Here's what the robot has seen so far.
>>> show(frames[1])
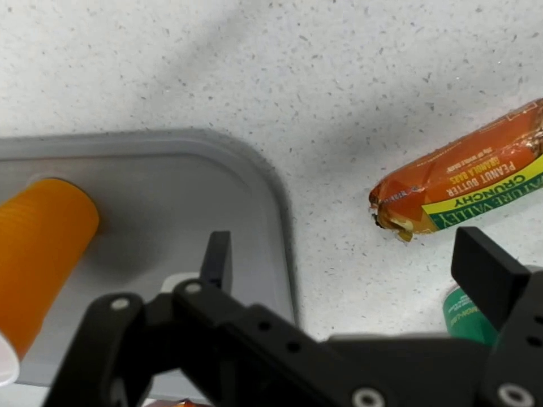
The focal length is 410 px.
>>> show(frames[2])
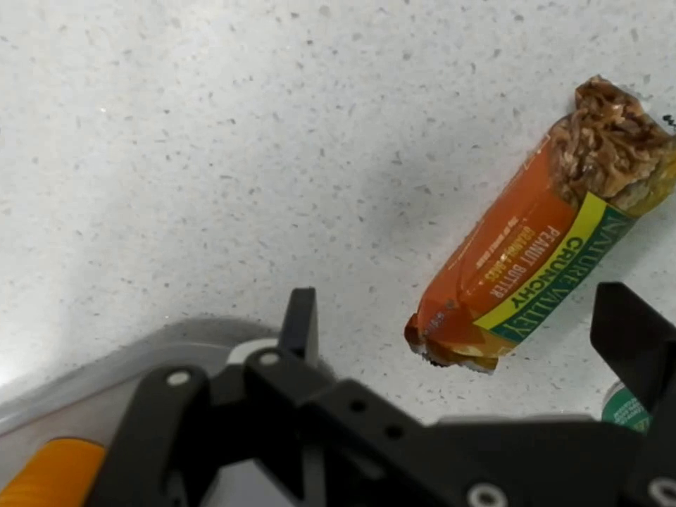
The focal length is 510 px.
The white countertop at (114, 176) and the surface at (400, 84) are 4.8 in apart.
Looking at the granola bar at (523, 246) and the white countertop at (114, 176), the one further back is the white countertop.
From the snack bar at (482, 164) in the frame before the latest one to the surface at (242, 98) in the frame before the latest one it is 5.3 in.
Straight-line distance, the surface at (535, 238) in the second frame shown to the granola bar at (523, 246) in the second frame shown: 0.2 in.
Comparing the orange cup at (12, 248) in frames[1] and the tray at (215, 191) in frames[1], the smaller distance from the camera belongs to the orange cup.
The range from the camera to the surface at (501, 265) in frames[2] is 7.2 in.
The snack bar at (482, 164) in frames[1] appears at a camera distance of 8.4 in.
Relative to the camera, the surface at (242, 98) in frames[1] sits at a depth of 9.5 in.
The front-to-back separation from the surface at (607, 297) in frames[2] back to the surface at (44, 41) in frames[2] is 1.5 in.
